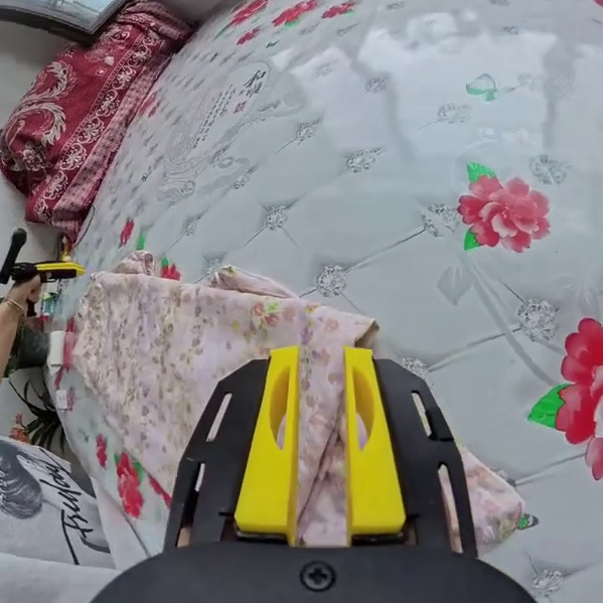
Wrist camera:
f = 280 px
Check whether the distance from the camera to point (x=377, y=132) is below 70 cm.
yes
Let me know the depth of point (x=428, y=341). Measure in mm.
around 213 mm
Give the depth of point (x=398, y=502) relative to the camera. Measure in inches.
around 2.1 in
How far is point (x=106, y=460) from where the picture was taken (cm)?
around 46.9 cm
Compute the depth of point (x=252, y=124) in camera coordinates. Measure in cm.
around 42.3 cm
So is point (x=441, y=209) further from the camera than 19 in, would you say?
no
